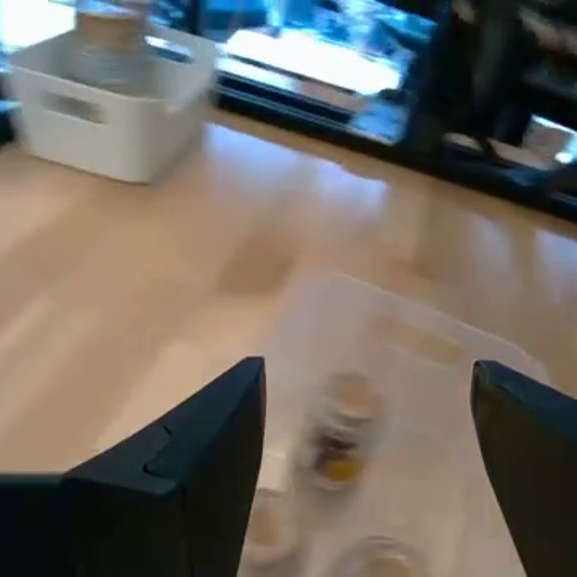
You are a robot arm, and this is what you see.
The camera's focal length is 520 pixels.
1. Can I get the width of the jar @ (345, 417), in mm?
Roughly 35 millimetres.
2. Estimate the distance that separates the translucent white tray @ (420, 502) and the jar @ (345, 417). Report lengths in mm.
It's about 83 millimetres.
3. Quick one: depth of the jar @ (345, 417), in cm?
24.5 centimetres, roughly.
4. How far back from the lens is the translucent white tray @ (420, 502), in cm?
28.5 centimetres.
